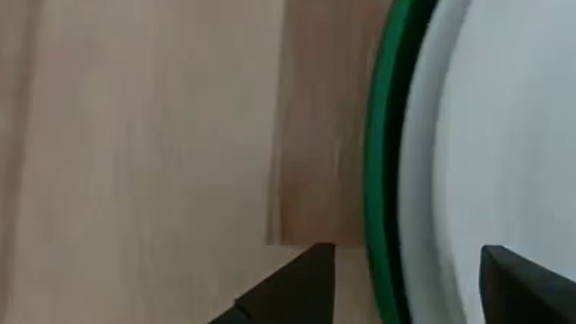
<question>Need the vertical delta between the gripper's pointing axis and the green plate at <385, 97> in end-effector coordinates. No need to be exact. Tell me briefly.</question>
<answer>Go 3 centimetres up.</answer>
